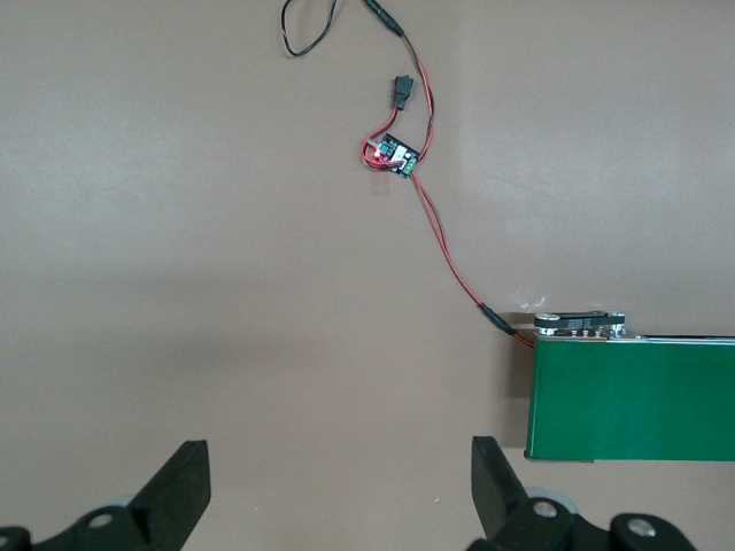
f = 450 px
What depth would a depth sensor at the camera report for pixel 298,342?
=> Approx. 22.9 in.
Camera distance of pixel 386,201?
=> Approx. 22.0 in.
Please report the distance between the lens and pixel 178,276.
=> Approx. 22.3 in.
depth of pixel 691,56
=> Approx. 21.4 in.
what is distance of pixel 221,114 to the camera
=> Approx. 21.2 in.
